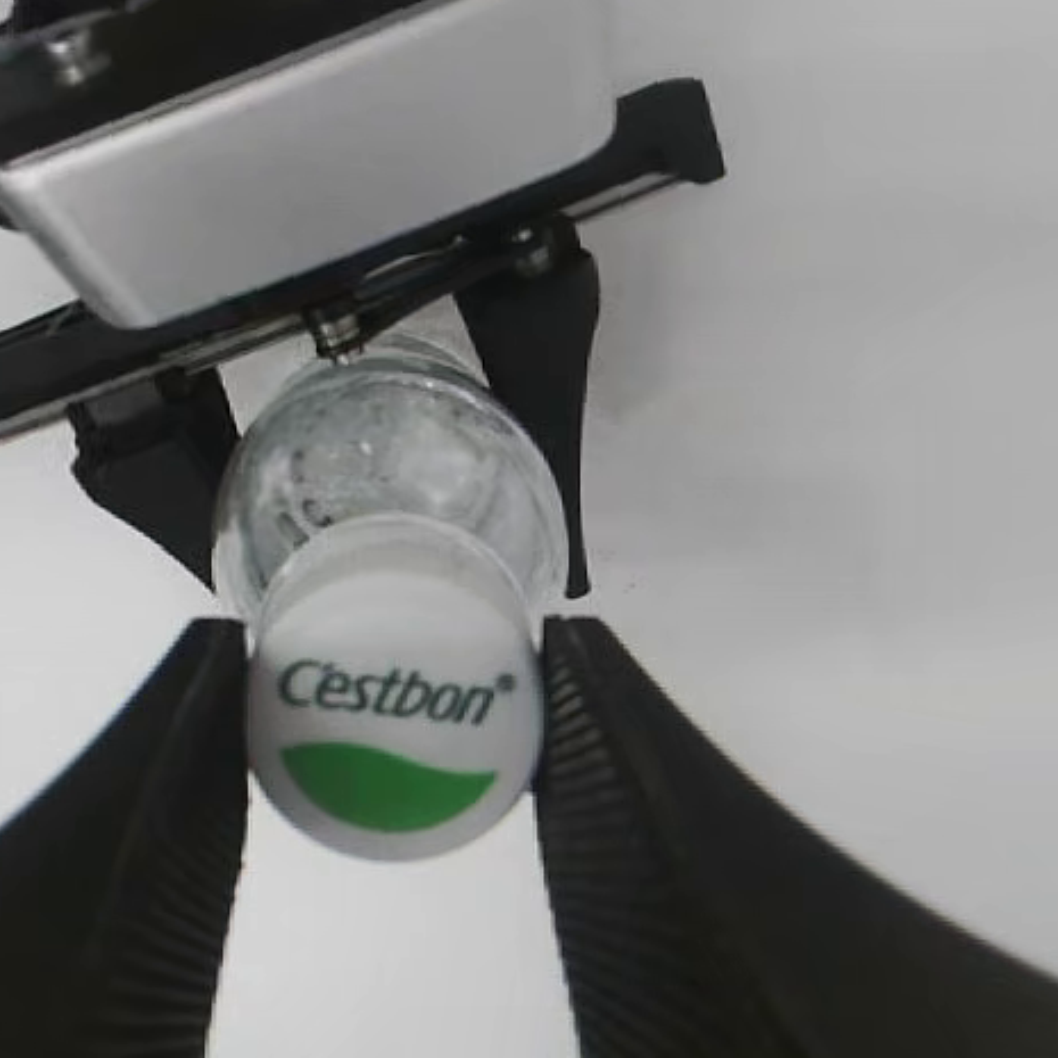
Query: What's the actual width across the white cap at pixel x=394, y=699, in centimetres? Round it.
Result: 3 cm
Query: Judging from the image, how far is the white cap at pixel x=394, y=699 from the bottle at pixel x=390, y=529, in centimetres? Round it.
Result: 2 cm
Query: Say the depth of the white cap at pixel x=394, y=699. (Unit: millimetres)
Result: 110 mm
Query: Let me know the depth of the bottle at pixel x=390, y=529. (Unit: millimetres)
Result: 123 mm
